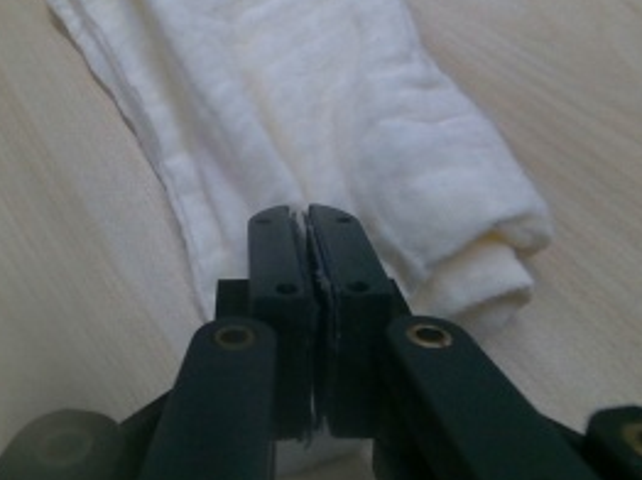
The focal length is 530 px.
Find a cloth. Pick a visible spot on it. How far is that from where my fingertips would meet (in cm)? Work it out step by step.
Where the fingertips would meet: pixel (293, 261), depth: about 11.2 cm
Cloth: pixel (238, 25), depth: about 13.6 cm
Forward = object depth - fingertip depth = 13.6 - 11.2 = 2.4 cm
Right of the fingertips: about -1.2 cm
Down from the fingertips: about -5.9 cm
Distance = sqrt(forward^2 + right^2 + down^2) = sqrt(2.4^2 + (-1.2)^2 + (-5.9)^2) = 6.5 cm
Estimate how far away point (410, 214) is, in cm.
9.4
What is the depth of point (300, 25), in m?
0.13
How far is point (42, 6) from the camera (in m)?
0.17
